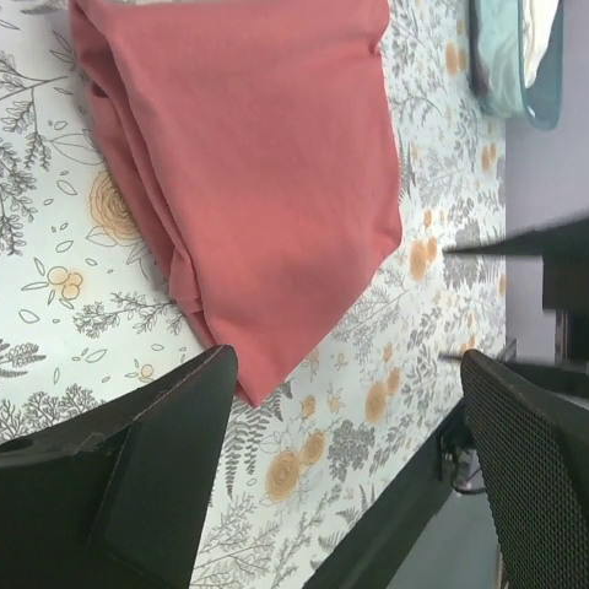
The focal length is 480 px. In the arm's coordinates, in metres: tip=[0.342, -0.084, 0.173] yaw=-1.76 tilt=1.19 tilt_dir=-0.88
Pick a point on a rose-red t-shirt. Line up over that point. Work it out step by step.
Rose-red t-shirt: at (260, 160)
Where the gripper would land: (70, 321)
Gap right in the image ≈ 0.105 m
Gap up in the image ≈ 0.092 m
Image right, in the arm's axes = (cos(yaw), sin(yaw)) = (cos(-1.76), sin(-1.76)) = (-0.188, -0.982)
Image up, in the arm's axes = (-sin(yaw), cos(yaw)) = (0.982, -0.188)
Move = gap right · image right + gap up · image up = 0.105 · (-0.188, -0.982) + 0.092 · (0.982, -0.188) = (0.071, -0.120) m
Goal = tip + move = (0.342, -0.084) + (0.071, -0.120) = (0.413, -0.204) m
Distance to move = √(0.071² + (-0.120)²) = 0.139 m
Lined up already (within 0.02 m)? 0.139 ≥ 0.02, so no
